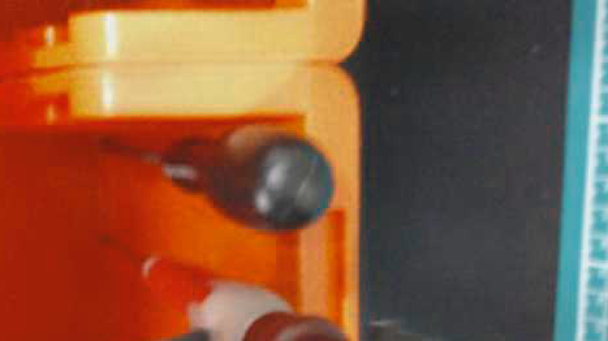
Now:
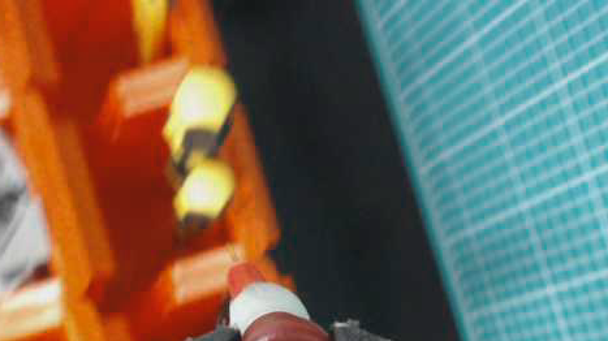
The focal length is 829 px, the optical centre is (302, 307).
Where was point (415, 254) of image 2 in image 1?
[490, 111]
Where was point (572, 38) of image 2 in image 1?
out of view
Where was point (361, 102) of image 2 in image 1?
out of view
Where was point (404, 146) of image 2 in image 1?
out of view
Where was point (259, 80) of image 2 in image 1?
out of view
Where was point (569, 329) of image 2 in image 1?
out of view
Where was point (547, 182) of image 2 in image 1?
out of view
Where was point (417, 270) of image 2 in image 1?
[482, 139]
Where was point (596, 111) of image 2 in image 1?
out of view
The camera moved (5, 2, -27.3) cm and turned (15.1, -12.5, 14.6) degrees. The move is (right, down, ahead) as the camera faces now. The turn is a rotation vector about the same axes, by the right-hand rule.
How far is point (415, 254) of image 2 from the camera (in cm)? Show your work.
Match in image 1: (490, 111)
Lens distortion: small
With the camera's turn undone = (490, 111) rotated by (-15.1, 12.5, -14.6) degrees = (650, 260)
Shift in x = 650 - 415 = 235 px
Pixels from centre = 650 - 302 = 348 px
Depth = (focal length * move right - pixels from centre * move ahead) / shift = (829 * 5 - 348 * (-27.3)) / 235 = (4145 - (-9500.4)) / 235 = 13645.4 / 235 = 58.1 cm
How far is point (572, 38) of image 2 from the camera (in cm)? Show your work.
Match in image 1: out of view, so can't triangulate
Estimated depth ~ 42.8 cm
